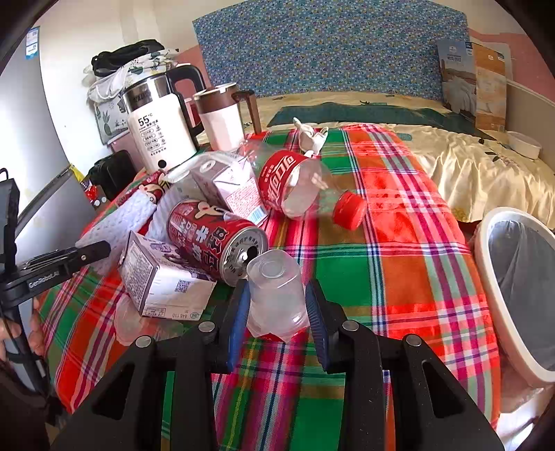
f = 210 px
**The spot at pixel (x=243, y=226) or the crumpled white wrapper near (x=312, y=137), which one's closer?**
the spot at pixel (x=243, y=226)

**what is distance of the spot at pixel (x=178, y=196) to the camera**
20.8 cm

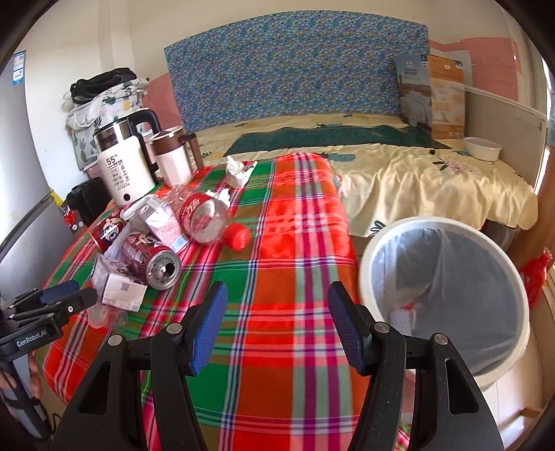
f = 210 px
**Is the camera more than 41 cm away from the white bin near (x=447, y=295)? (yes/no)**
no

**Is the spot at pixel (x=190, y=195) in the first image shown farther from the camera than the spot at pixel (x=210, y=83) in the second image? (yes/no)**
no

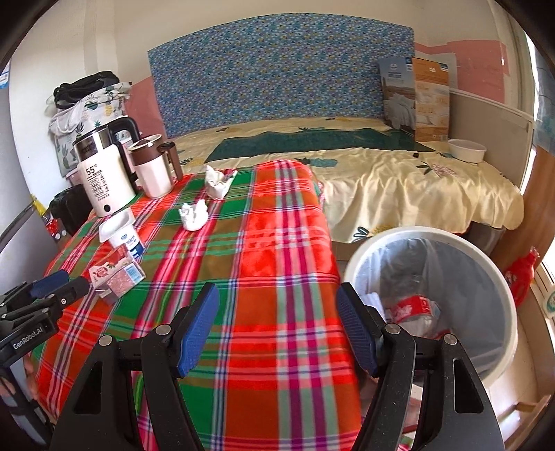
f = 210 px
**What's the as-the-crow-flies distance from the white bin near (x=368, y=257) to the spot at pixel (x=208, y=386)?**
22.4 cm

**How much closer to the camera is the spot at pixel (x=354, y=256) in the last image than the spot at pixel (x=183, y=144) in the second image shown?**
18.6 cm

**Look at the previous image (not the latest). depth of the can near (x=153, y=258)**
19.8 cm

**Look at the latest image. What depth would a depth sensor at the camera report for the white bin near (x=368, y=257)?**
24.6 cm

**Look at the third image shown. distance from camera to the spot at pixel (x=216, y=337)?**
17.6 cm

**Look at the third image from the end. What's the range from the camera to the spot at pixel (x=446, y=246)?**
14.7 cm

